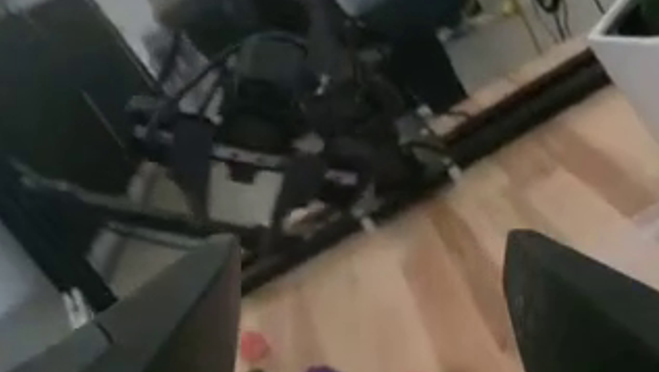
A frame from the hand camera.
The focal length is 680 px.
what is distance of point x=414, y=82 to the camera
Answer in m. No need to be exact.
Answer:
1.09
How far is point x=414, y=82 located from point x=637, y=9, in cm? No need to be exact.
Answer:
60
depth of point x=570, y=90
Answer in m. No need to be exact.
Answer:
0.72
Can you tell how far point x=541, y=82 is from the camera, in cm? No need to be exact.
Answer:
76
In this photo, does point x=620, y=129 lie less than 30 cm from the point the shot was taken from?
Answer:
No
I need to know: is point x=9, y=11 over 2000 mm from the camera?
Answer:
Yes
